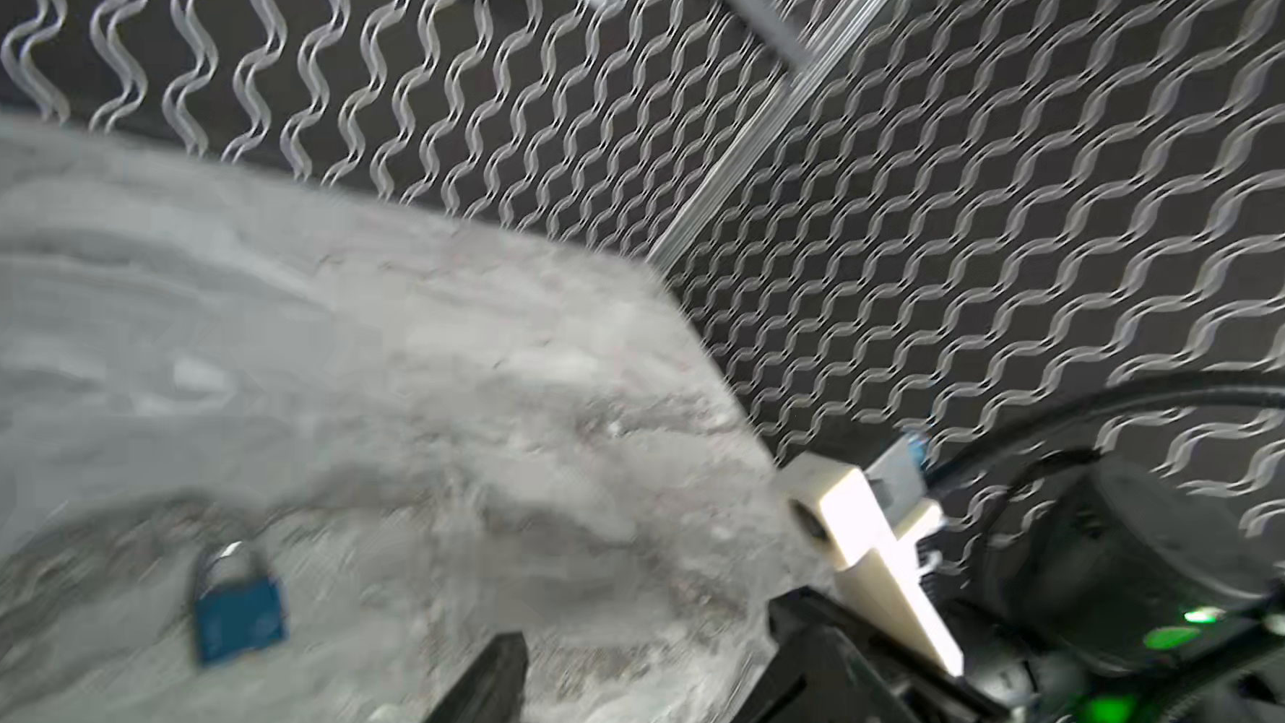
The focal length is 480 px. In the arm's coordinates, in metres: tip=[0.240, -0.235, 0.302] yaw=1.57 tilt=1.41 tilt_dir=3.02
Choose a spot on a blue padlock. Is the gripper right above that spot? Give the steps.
Blue padlock: pixel (238, 614)
Spot straight below the gripper: below the picture
Offset right in the picture ≈ -0.088 m
Offset up in the picture ≈ 0.095 m
Picture right, in the arm's axes = (cos(yaw), sin(yaw)) = (cos(1.57), sin(1.57)) = (0.001, 1.000)
Picture up, in the arm's axes = (-sin(yaw), cos(yaw)) = (-1.000, 0.001)
Move = offset right * picture right + offset up * picture up = -0.088 * (0.001, 1.000) + 0.095 * (-1.000, 0.001) = (-0.095, -0.088) m
Target = tip + move = (0.240, -0.235) + (-0.095, -0.088) = (0.145, -0.323) m
Distance to move = sqrt((-0.095)^2 + (-0.088)^2) = 0.129 m
Lined up (within 0.02 m)? 0.129 >= 0.02, so no
